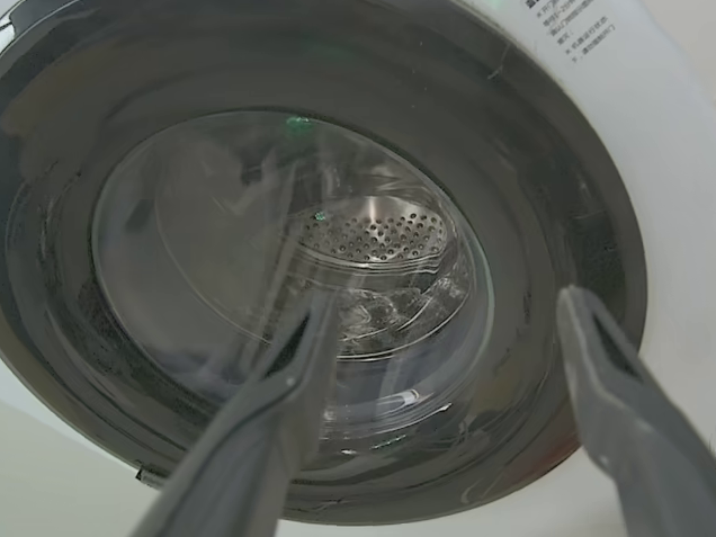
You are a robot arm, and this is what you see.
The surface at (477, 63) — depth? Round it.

approx. 12 in

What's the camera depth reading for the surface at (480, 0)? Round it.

approx. 12 in

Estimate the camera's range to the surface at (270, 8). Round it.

approx. 12 in

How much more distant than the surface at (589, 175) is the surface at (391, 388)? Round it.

approx. 8 in

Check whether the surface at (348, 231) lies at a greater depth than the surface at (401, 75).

yes

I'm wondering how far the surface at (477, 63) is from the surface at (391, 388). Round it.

approx. 12 in

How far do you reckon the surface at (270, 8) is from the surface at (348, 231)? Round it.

approx. 8 in

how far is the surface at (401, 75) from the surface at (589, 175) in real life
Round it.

approx. 5 in

